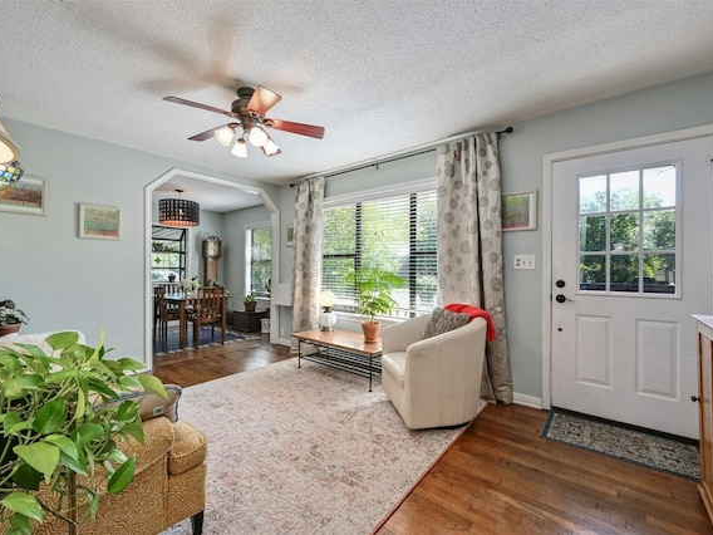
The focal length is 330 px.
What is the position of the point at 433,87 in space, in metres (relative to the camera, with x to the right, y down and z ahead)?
(0.55, -1.28, 2.35)

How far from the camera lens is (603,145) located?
250cm

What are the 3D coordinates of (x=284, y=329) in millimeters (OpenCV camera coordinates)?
(-1097, 944, 4995)

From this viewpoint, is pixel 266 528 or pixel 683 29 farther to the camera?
pixel 683 29

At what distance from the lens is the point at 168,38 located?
6.06 ft

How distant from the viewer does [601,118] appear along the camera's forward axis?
2.52m

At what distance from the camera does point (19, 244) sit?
114 inches

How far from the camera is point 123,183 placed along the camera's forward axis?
3.49 meters

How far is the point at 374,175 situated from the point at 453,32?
215cm

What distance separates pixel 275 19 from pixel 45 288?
3.14m

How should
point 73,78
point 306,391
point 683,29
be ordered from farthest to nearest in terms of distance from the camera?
point 306,391, point 73,78, point 683,29

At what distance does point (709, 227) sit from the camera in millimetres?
2153

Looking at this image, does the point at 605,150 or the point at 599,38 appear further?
the point at 605,150

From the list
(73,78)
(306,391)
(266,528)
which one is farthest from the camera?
(306,391)

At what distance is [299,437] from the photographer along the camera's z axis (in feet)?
7.43

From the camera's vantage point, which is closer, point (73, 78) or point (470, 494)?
point (470, 494)

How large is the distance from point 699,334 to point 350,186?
3364 millimetres

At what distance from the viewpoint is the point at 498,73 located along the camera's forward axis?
219 cm

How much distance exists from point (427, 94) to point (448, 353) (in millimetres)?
1891

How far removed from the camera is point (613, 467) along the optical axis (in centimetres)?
196

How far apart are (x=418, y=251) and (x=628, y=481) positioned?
7.81 ft

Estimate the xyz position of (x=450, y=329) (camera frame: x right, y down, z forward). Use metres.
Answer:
(0.74, 0.49, 2.63)

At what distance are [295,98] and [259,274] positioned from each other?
504 cm
